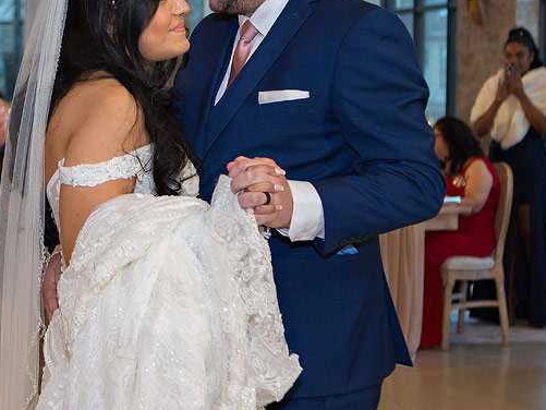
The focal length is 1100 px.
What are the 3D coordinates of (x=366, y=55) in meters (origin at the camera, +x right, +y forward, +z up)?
(0.18, 2.19, 0.30)

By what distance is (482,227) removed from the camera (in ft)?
22.5

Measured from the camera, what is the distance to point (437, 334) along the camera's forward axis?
270 inches

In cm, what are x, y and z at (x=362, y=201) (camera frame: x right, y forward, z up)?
(16, 210, 1)

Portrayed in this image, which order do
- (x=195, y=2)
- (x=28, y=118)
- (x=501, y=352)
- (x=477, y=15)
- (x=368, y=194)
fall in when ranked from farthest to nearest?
1. (x=195, y=2)
2. (x=477, y=15)
3. (x=501, y=352)
4. (x=28, y=118)
5. (x=368, y=194)

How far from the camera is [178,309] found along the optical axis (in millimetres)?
2129

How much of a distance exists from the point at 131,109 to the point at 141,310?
0.42 meters

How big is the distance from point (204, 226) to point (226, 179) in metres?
0.11

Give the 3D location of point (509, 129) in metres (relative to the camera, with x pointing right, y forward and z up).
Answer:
(1.60, 7.80, 0.53)

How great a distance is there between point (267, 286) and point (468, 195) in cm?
469

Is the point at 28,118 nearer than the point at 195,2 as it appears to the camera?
Yes

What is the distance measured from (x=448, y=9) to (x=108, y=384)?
1061 centimetres

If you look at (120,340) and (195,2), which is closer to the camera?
(120,340)

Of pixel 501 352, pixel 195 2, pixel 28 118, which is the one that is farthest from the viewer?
pixel 195 2

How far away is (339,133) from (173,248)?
0.42 metres

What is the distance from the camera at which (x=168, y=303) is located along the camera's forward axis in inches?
83.8

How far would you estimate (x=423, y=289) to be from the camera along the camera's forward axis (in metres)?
6.61

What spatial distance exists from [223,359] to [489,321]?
580 centimetres

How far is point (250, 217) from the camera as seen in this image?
81.5 inches

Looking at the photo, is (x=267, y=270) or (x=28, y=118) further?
(x=28, y=118)

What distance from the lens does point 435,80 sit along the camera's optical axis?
1312 cm

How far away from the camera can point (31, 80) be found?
8.50 feet

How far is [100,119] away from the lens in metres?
2.22
